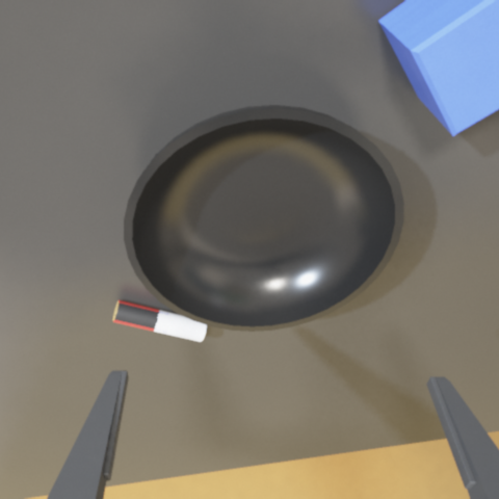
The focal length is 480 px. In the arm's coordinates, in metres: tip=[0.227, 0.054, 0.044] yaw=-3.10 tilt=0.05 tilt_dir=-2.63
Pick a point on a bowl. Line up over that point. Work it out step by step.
Bowl: pixel (263, 218)
Spot straight below the gripper: (255, 233)
Offset right in the image ≈ 0.003 m
Offset up in the image ≈ 0.007 m
Image right, in the arm's axes = (cos(yaw), sin(yaw)) = (cos(-3.10), sin(-3.10)) = (-0.999, -0.042)
Image up, in the arm's axes = (-sin(yaw), cos(yaw)) = (0.042, -0.999)
Move = offset right · image right + offset up · image up = 0.003 · (-0.999, -0.042) + 0.007 · (0.042, -0.999) = (-0.003, -0.007) m
Target = tip + move = (0.227, 0.054) + (-0.003, -0.007) = (0.224, 0.047) m
Distance to move = √((-0.003)² + (-0.007)²) = 0.008 m
Lined up before the move (within 0.02 m)? 0.008 < 0.02, so yes
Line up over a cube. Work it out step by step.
Cube: pixel (473, 53)
Spot straight below the gripper: (255, 233)
Offset right in the image ≈ 0.050 m
Offset up in the image ≈ 0.080 m
Image right, in the arm's axes = (cos(yaw), sin(yaw)) = (cos(-3.10), sin(-3.10)) = (-0.999, -0.042)
Image up, in the arm's axes = (-sin(yaw), cos(yaw)) = (0.042, -0.999)
Move = offset right · image right + offset up · image up = 0.050 · (-0.999, -0.042) + 0.080 · (0.042, -0.999) = (-0.047, -0.082) m
Target = tip + move = (0.227, 0.054) + (-0.047, -0.082) = (0.180, -0.028) m
Distance to move = √((-0.047)² + (-0.082)²) = 0.095 m
Lined up before the move (within 0.02 m)? 0.095 ≥ 0.02, so no
